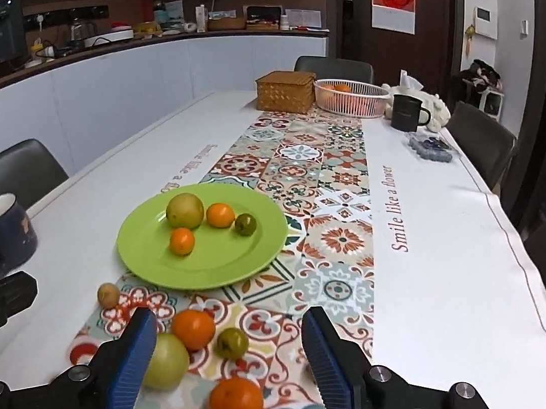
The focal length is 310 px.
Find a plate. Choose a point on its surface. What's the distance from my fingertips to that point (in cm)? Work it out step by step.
Where the fingertips would meet: pixel (231, 315), depth: about 12.9 cm
Plate: pixel (144, 258), depth: about 36.6 cm
Forward = object depth - fingertip depth = 36.6 - 12.9 = 23.7 cm
Right of the fingertips: about -10.4 cm
Down from the fingertips: about -0.1 cm
Straight-line distance = sqrt(forward^2 + right^2 + down^2) = sqrt(23.7^2 + (-10.4)^2 + (-0.1)^2) = 25.9 cm
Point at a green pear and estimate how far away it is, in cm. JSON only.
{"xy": [165, 360], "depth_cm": 22.5}
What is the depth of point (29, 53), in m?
1.110
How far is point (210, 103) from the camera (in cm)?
101.0
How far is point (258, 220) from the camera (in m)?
0.417
